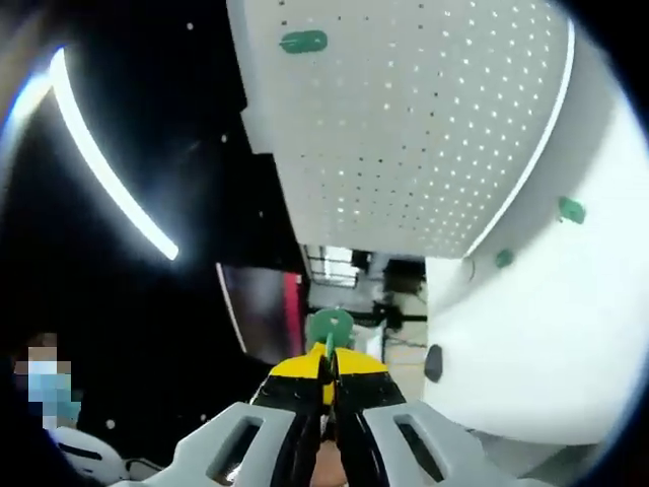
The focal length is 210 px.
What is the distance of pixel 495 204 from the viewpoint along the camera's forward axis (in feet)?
0.872

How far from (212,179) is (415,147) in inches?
108.14

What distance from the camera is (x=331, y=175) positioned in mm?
288

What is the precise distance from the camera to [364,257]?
302.5cm

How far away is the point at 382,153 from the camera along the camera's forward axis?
24.5cm

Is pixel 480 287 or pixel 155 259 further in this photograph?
pixel 155 259

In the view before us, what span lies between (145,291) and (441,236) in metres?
2.436

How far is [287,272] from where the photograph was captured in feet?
2.357

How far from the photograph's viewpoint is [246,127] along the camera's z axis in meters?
2.555

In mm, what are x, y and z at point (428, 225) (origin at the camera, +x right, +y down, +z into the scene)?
(174, -44, 345)

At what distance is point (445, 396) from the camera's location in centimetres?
35.5

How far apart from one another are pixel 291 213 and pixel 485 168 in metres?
0.322

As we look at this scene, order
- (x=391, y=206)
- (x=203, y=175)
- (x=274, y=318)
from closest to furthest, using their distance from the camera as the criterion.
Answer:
(x=391, y=206) < (x=274, y=318) < (x=203, y=175)

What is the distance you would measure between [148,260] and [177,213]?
62.0cm

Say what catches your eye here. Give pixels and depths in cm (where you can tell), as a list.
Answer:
- round disc [329, 327]: 13.5 cm
- mounted green hook [302, 42]
- plate [426, 132]: 20.5 cm
- white table [558, 335]

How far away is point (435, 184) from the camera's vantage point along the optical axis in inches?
10.53

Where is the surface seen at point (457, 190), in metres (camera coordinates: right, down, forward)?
(0.190, -0.090, 0.266)

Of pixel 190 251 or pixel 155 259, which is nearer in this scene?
pixel 155 259
